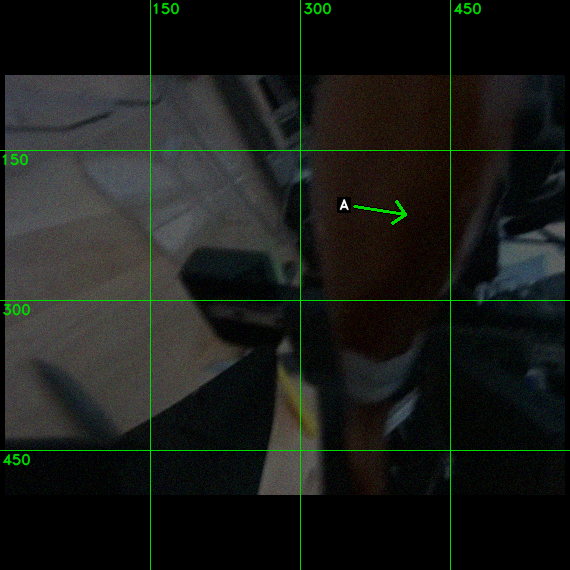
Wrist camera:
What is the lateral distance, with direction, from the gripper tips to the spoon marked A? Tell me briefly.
My estimate is 0.2 inches to the right.
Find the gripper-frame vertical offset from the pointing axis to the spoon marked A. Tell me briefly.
Offset is 1.8 inches up.
